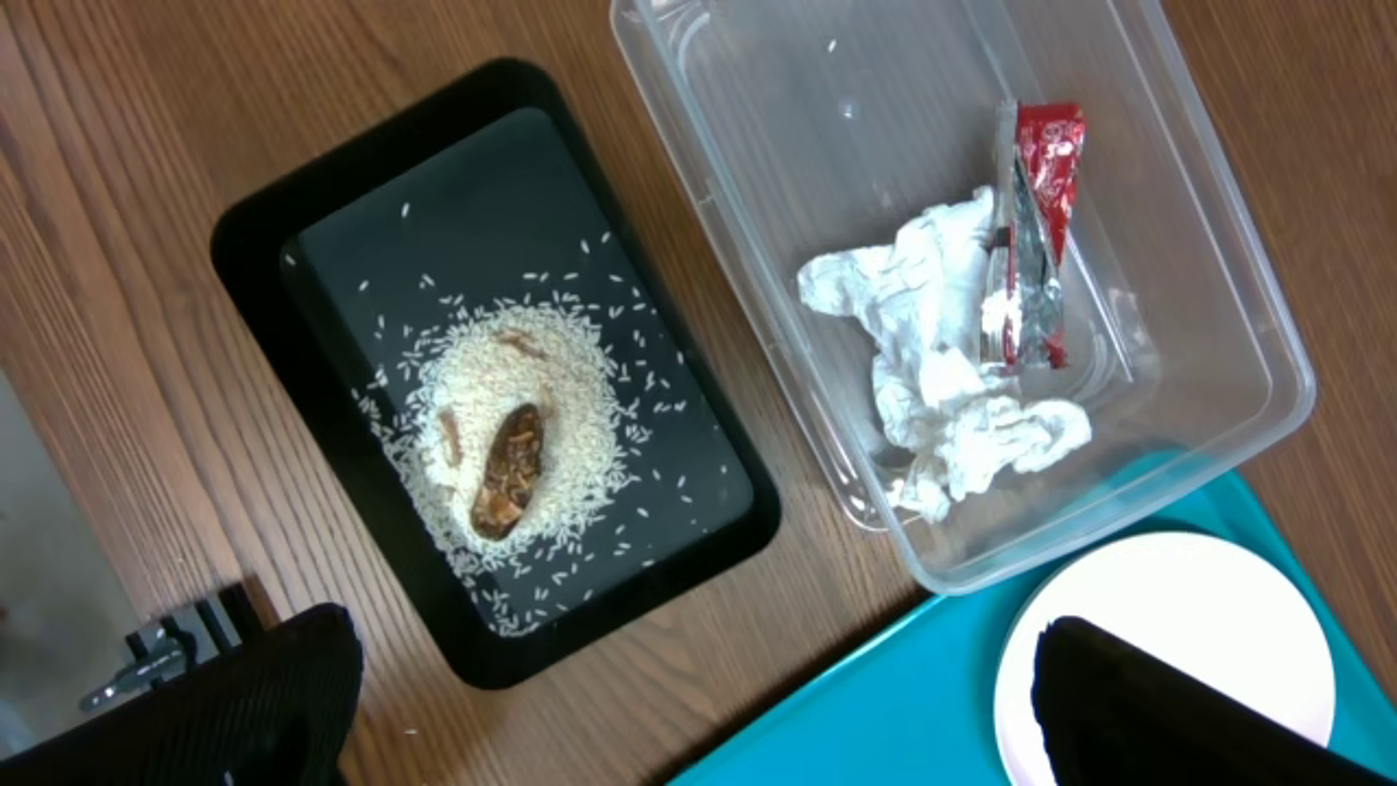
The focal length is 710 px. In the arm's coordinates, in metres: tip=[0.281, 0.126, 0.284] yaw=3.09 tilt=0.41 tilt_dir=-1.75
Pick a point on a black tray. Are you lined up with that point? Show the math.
Black tray: at (476, 160)
Going straight down, the gripper lands at: (668, 430)
Gap right in the image: about -0.102 m
Gap up in the image: about 0.141 m
Image right, in the arm's axes = (cos(yaw), sin(yaw)) = (cos(3.09), sin(3.09)) = (-0.999, 0.052)
Image up, in the arm's axes = (-sin(yaw), cos(yaw)) = (-0.052, -0.999)
Move = gap right * image right + gap up * image up = -0.102 * (-0.999, 0.052) + 0.141 * (-0.052, -0.999) = (0.095, -0.146) m
Target = tip + move = (0.281, 0.126) + (0.095, -0.146) = (0.376, -0.020) m
Distance to move = sqrt(0.095^2 + (-0.146)^2) = 0.174 m
Lined up (within 0.02 m)? 0.174 >= 0.02, so no
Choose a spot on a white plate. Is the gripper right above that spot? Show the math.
White plate: at (1175, 590)
Going straight down, the gripper lands at: (668, 430)
Gap right in the image: about 0.284 m
Gap up in the image: about -0.086 m
Image right, in the arm's axes = (cos(yaw), sin(yaw)) = (cos(3.09), sin(3.09)) = (-0.999, 0.052)
Image up, in the arm's axes = (-sin(yaw), cos(yaw)) = (-0.052, -0.999)
Move = gap right * image right + gap up * image up = 0.284 * (-0.999, 0.052) + (-0.086) * (-0.052, -0.999) = (-0.279, 0.101) m
Target = tip + move = (0.281, 0.126) + (-0.279, 0.101) = (0.002, 0.227) m
Distance to move = sqrt((-0.279)^2 + 0.101^2) = 0.297 m
Lined up (within 0.02 m)? 0.297 >= 0.02, so no
